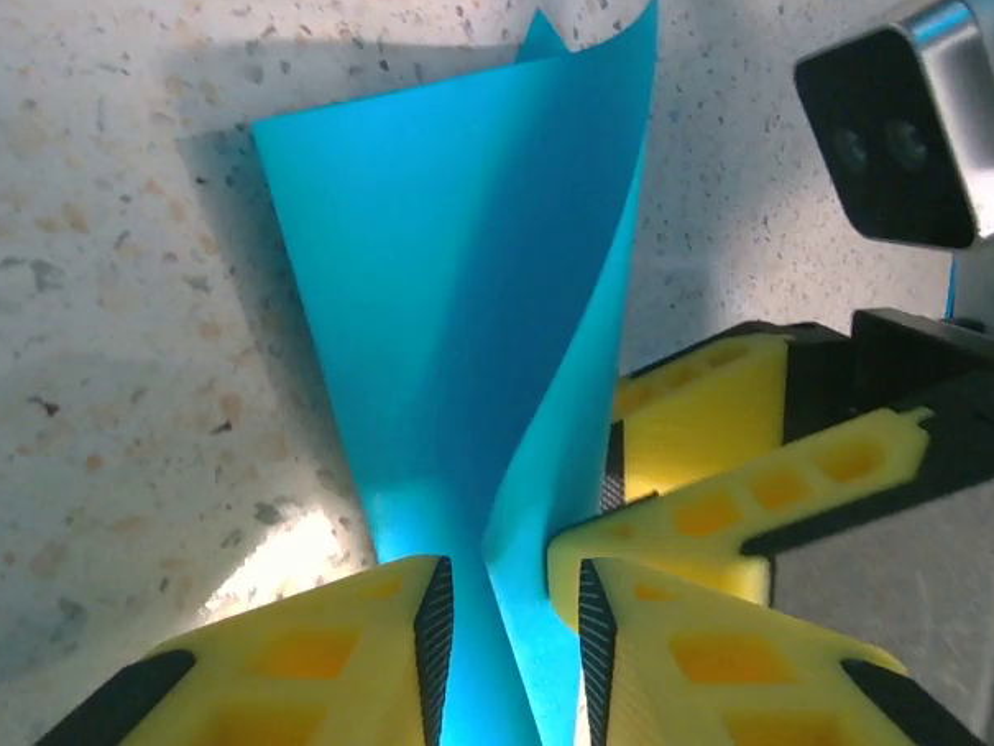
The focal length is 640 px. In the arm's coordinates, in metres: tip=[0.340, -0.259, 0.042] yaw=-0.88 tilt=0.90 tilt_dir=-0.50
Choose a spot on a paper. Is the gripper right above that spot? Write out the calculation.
Paper: pixel (459, 212)
Spot straight below the gripper: (402, 532)
Error right in the picture ≈ 0.013 m
Error up in the picture ≈ 0.054 m
Picture right, in the arm's axes = (cos(yaw), sin(yaw)) = (cos(-0.88), sin(-0.88)) = (0.637, -0.771)
Picture up, in the arm's axes = (-sin(yaw), cos(yaw)) = (0.771, 0.637)
Move = error right × picture right + error up × picture up = 0.013 × (0.637, -0.771) + 0.054 × (0.771, 0.637) = (0.050, 0.024) m
Goal = tip + move = (0.340, -0.259) + (0.050, 0.024) = (0.390, -0.235) m
Distance to move = √(0.050² + 0.024²) = 0.055 m
Lined up (within 0.02 m)? 0.055 ≥ 0.02, so no
